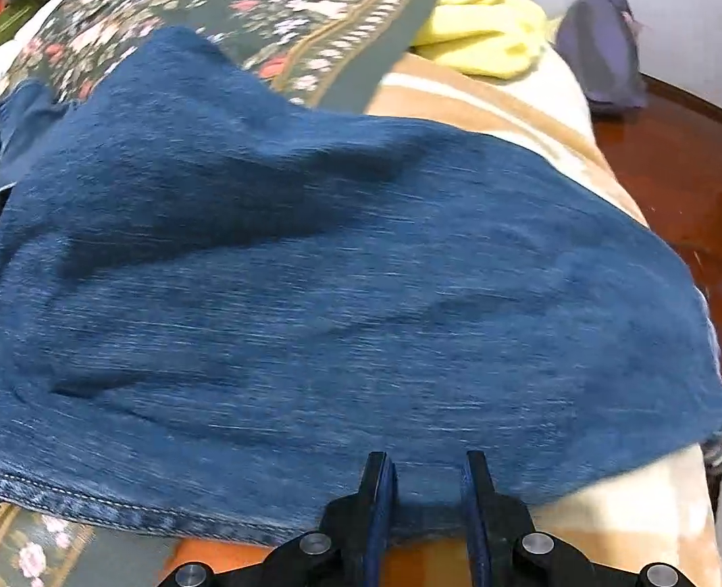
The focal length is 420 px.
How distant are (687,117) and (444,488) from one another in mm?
1905

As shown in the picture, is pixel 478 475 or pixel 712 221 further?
pixel 712 221

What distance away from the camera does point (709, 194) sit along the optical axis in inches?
39.08

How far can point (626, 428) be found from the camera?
0.409ft

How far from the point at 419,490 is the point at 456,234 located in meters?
0.084

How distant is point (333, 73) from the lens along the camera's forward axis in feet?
0.674

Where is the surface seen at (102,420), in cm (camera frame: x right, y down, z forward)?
(-8.6, 3.6, 11.1)

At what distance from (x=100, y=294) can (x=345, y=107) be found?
0.137m

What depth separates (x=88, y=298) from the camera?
0.381 ft

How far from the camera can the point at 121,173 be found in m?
0.107

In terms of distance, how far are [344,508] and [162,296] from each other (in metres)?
0.085

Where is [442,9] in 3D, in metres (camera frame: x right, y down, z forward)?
(0.059, -0.262, 0.307)

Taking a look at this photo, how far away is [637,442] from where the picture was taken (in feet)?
0.404

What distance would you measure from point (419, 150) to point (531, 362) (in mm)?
84

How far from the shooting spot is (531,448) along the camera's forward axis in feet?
0.378

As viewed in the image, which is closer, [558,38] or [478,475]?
[478,475]

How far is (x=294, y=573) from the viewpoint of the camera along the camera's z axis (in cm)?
6.1

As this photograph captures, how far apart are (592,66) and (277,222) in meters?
1.339

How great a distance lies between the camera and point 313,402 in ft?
0.383

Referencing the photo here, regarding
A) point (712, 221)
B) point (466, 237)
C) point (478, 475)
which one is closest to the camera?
point (478, 475)

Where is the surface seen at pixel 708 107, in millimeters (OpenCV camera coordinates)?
(1473, -934, 1234)

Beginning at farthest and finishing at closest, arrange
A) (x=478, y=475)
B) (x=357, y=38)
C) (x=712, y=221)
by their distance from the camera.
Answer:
1. (x=712, y=221)
2. (x=357, y=38)
3. (x=478, y=475)

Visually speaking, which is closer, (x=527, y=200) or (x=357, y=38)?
(x=527, y=200)
